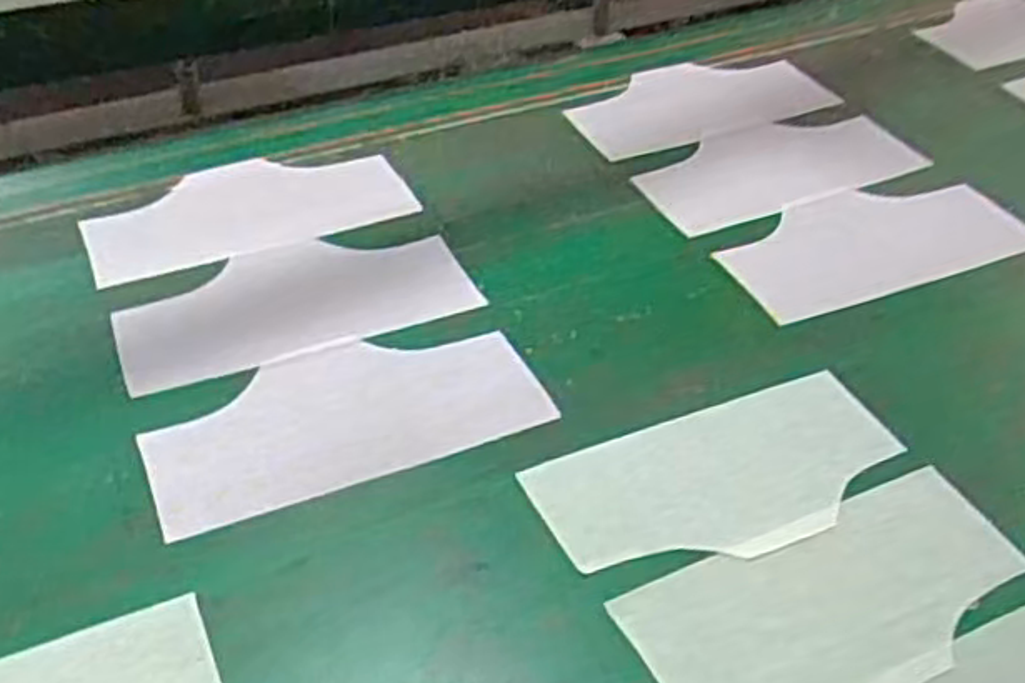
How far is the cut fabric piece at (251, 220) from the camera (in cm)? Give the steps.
Endpoints: (85, 248), (398, 172)
Real size ≈ 31.6 cm
Apparent size = √((398 − 85)² + (248 − 172)²) = 322 px
Focal length ≈ 1040 px
Depth = focal length × real size / apparent size = 1040 × 31.6 / 322 = 102.1 cm
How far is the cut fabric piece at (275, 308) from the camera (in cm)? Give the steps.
Endpoints: (115, 350), (455, 258)
Real size ≈ 31.1 cm
Apparent size = √((455 − 115)² + (350 − 258)²) = 352 px
Depth = focal length × real size / apparent size = 1040 × 31.1 / 352 = 91.9 cm
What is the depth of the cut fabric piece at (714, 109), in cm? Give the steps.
Endpoints: (576, 129), (810, 76)
Real size ≈ 27.6 cm
Apparent size = √((810 − 576)² + (129 − 76)²) = 240 px
Depth = focal length × real size / apparent size = 1040 × 27.6 / 240 = 119.6 cm
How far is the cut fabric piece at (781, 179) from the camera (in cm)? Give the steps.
Endpoints: (652, 205), (893, 135)
Real size ≈ 26.5 cm
Apparent size = √((893 − 652)² + (205 − 135)²) = 251 px
Depth = focal length × real size / apparent size = 1040 × 26.5 / 251 = 109.8 cm
